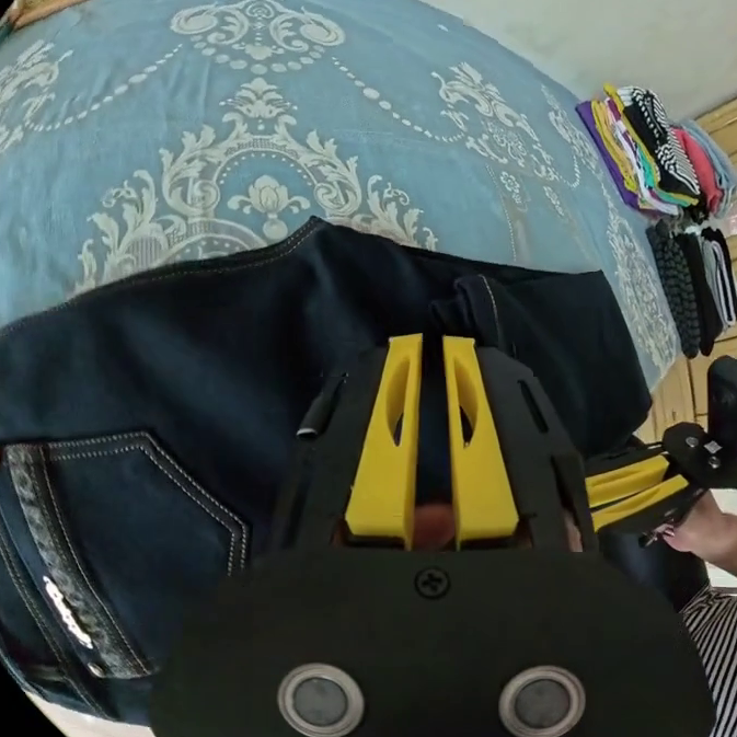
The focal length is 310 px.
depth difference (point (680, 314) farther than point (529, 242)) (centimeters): 28.0
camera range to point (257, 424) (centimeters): 21.1
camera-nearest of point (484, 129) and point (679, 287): point (484, 129)
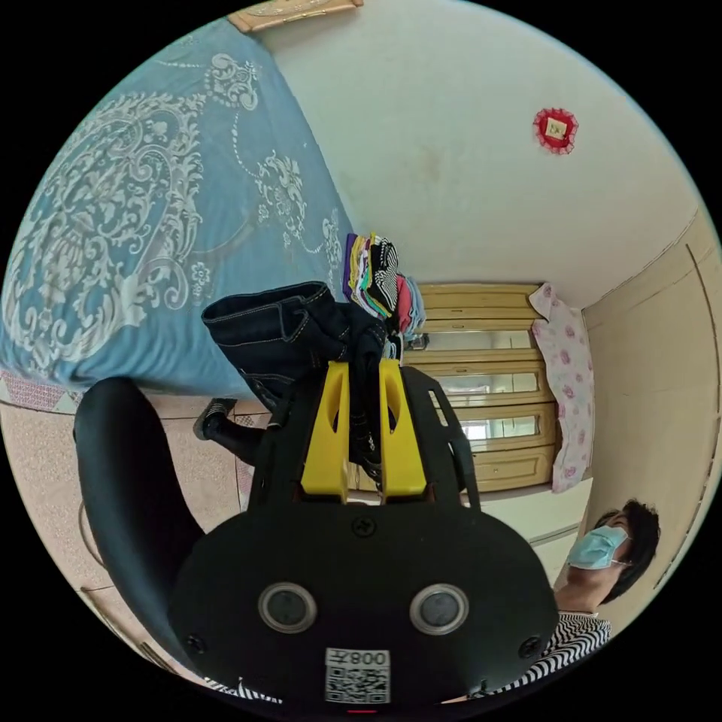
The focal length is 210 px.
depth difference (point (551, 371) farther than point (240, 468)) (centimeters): 61.7
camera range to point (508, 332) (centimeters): 205.5
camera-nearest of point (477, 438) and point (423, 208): point (423, 208)
